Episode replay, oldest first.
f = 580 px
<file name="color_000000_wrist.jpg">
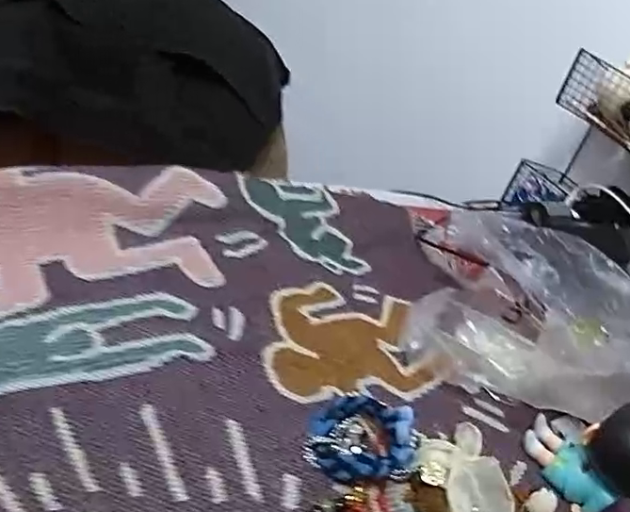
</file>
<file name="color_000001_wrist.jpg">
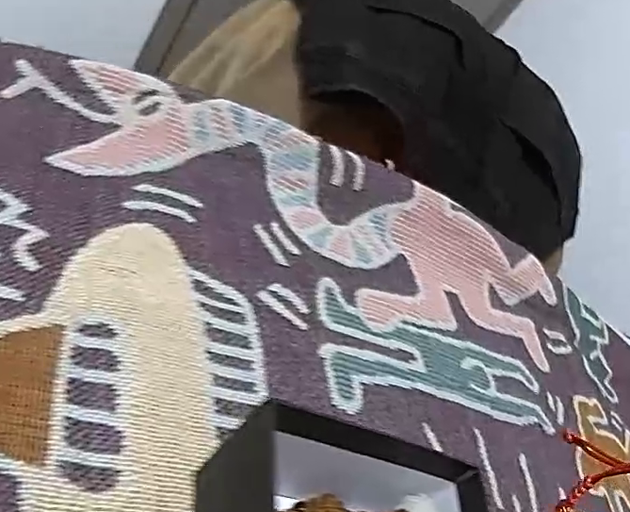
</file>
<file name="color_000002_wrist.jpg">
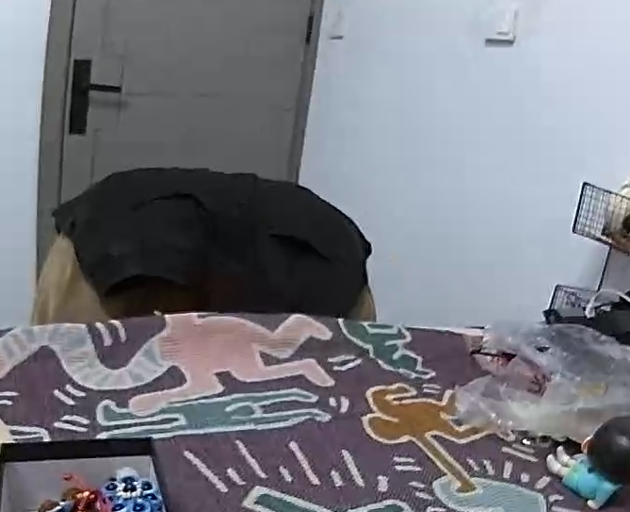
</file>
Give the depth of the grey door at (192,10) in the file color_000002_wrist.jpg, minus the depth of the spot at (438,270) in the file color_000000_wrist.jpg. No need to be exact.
115 cm

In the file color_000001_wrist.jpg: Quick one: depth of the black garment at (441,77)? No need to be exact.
about 63 cm

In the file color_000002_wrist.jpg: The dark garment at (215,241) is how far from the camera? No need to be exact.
about 85 cm

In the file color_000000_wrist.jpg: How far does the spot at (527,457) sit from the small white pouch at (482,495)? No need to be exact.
about 10 cm

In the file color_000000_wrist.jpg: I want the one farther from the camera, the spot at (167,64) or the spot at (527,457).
the spot at (167,64)

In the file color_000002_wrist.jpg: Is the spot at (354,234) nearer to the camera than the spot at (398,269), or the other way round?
the spot at (354,234)

